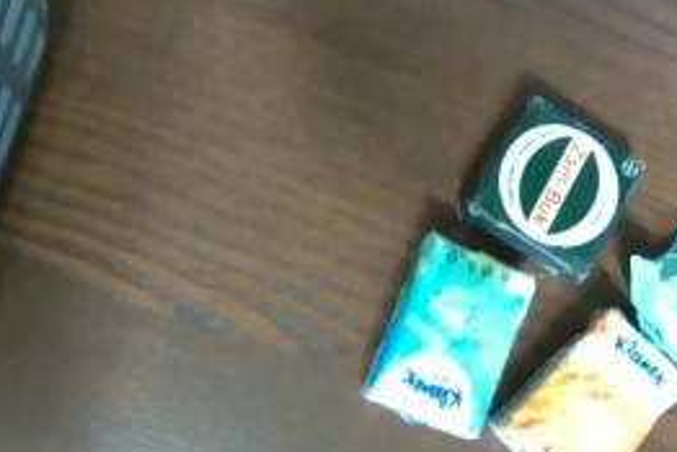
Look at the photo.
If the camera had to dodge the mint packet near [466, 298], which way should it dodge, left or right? left
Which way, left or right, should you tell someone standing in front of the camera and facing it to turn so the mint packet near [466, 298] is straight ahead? left
